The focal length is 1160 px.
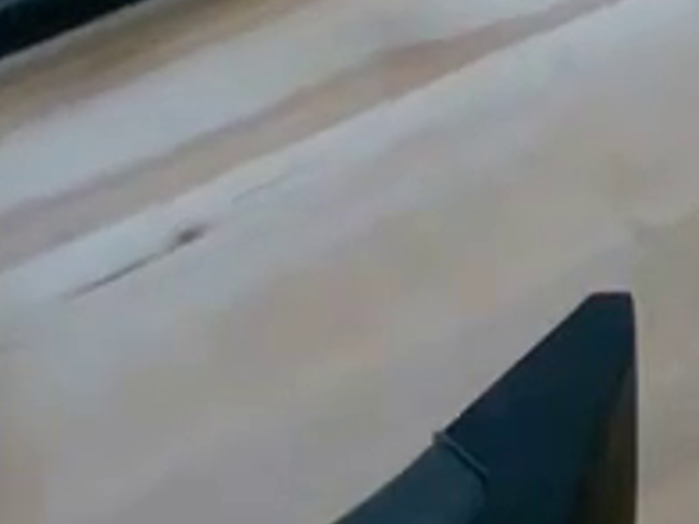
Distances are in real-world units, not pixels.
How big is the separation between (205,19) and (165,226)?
0.09m

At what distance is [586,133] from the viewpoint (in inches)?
14.06

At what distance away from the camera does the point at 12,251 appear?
40.3 cm

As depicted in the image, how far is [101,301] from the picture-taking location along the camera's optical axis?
381 millimetres

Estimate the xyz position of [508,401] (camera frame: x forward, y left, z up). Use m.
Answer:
(0.081, -0.011, -0.010)

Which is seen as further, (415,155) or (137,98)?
(137,98)

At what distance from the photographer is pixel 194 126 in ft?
1.34

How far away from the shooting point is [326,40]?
41.2 cm

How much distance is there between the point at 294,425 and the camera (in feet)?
1.10

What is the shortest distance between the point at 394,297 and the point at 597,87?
0.10 metres

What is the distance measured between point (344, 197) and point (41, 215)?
101 millimetres

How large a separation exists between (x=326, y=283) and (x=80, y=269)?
0.08 meters

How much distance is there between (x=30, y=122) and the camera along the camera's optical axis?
432 mm

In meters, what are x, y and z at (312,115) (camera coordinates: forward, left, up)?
(0.395, 0.011, 0.049)

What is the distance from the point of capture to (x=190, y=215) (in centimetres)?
38.8

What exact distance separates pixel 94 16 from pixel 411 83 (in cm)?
13.1

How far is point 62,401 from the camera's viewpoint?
1.197 ft

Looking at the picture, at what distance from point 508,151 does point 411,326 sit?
65mm

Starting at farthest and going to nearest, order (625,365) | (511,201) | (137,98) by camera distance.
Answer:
(137,98) → (511,201) → (625,365)

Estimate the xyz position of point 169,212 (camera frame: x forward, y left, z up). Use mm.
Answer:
(391, 54, 17)

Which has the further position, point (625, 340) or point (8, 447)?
point (8, 447)

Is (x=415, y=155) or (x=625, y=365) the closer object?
(x=625, y=365)

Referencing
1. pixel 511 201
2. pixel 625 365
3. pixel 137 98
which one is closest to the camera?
pixel 625 365
